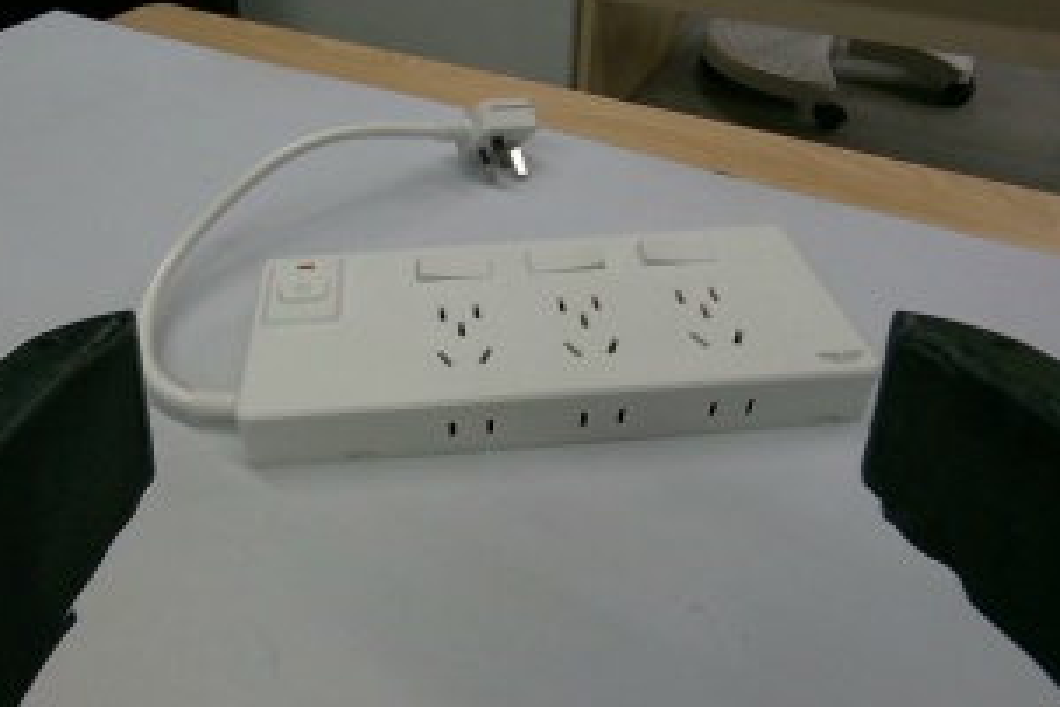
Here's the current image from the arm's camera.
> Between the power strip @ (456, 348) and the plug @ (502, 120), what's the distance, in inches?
About 6.2 inches.
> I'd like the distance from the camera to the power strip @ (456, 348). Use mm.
About 264 millimeters.
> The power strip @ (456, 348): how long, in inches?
About 8.3 inches.
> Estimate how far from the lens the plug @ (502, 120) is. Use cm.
About 37.8 centimeters.
